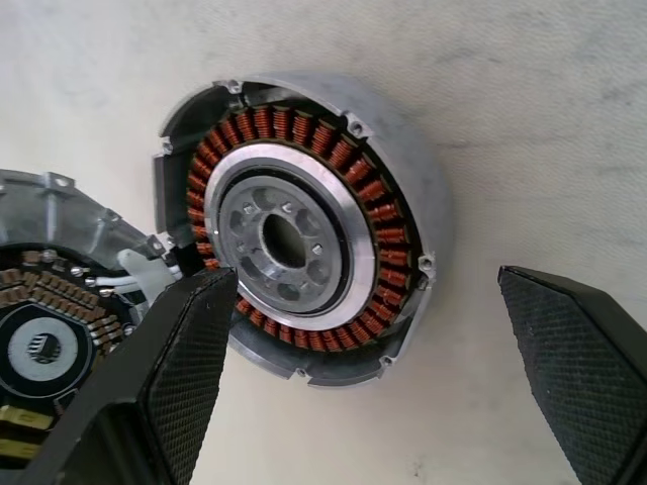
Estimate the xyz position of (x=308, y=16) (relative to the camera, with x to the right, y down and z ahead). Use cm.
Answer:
(-0.2, -5.7, 10.0)

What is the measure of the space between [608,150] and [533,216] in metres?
0.021

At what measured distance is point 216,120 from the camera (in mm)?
120

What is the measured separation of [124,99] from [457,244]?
0.129m

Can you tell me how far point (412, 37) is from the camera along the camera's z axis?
0.091m

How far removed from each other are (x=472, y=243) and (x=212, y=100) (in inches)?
3.13

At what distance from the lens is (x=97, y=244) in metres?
0.115

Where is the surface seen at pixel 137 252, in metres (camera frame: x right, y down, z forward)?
(-0.056, 0.003, 0.125)

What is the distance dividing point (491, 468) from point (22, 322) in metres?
0.144

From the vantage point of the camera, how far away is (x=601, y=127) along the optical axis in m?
0.080

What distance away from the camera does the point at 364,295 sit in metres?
0.106

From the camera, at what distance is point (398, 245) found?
0.099m

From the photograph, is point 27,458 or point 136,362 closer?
point 136,362

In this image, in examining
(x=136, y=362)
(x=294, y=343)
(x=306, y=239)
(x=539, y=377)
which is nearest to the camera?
(x=136, y=362)

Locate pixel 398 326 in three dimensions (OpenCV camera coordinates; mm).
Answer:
(22, 23, 108)

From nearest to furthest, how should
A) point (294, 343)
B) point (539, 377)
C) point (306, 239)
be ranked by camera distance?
point (539, 377) → point (306, 239) → point (294, 343)

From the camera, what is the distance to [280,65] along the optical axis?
0.111 meters

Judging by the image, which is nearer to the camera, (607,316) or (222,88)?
(607,316)

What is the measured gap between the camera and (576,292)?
0.238ft

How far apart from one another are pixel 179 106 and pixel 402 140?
5.8 centimetres

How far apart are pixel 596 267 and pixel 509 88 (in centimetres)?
4.7

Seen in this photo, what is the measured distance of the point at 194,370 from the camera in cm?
7.2

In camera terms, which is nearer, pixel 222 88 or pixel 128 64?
pixel 222 88
